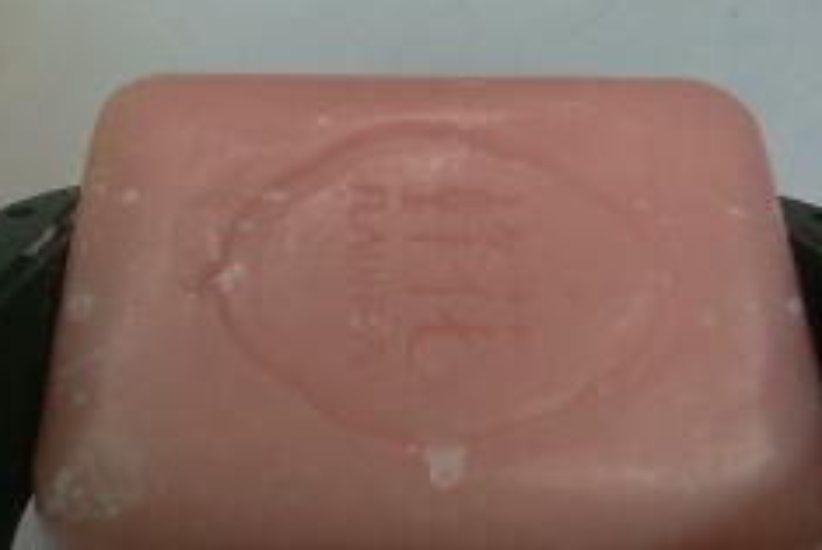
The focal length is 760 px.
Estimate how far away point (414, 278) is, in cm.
7.3
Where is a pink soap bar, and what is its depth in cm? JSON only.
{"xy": [431, 345], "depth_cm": 7.0}
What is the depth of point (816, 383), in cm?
7.2
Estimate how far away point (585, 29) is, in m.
0.145
